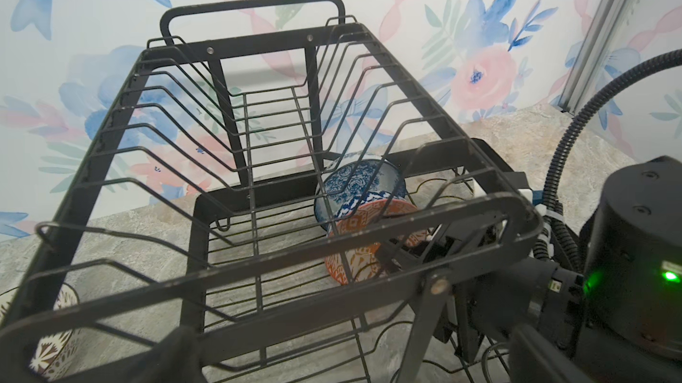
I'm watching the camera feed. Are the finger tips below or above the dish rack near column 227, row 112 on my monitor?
below
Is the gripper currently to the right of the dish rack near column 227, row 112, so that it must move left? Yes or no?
yes
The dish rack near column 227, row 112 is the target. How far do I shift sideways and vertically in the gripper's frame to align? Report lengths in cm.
left: 13.3 cm; down: 2.8 cm
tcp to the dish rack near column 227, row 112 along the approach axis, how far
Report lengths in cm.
27.6 cm
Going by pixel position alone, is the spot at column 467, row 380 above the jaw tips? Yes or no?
no
